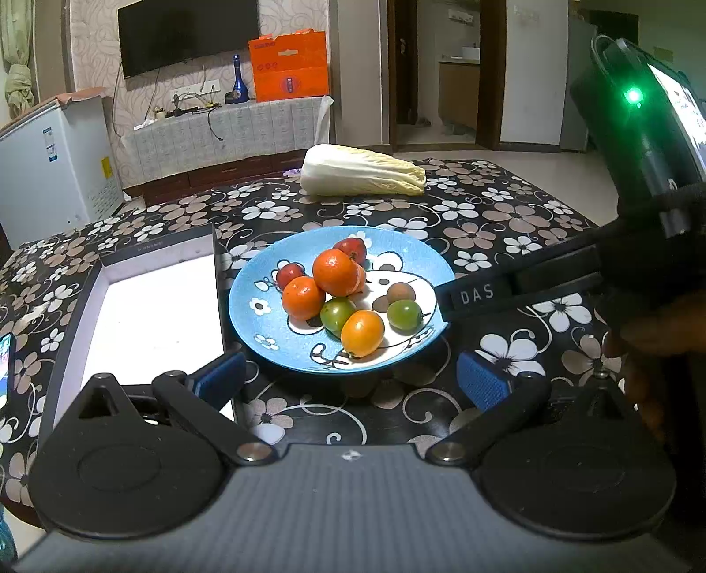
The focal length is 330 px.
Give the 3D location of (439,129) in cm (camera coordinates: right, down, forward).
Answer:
(90.7, -154.7, 312.7)

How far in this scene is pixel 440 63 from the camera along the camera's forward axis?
2944mm

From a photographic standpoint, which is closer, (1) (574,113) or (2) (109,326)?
(2) (109,326)

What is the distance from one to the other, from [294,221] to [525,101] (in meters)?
2.79

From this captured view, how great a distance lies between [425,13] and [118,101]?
2991 millimetres

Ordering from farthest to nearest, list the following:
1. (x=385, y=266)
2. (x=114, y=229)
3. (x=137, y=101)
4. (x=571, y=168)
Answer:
(x=571, y=168), (x=137, y=101), (x=114, y=229), (x=385, y=266)

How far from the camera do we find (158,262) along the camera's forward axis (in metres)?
0.38

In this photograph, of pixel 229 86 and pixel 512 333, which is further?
pixel 229 86

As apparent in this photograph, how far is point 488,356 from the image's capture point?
256mm

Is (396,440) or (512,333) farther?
(512,333)

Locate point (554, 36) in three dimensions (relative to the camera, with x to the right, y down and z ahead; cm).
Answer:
(178.9, -213.7, 190.6)

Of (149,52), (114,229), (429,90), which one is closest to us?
(114,229)

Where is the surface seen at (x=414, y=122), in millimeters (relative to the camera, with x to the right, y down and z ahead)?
(656, -1651, 3205)

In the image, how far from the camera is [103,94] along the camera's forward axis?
1489 mm

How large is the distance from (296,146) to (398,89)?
190.3 centimetres

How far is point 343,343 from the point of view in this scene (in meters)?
0.25

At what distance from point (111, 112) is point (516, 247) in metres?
2.46

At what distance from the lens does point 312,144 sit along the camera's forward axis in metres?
1.76

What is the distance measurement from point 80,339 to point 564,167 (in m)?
3.06

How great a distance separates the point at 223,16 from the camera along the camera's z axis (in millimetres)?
1452

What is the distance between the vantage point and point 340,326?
265 millimetres

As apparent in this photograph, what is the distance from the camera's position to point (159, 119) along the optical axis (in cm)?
168.2

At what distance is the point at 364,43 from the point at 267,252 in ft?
6.89
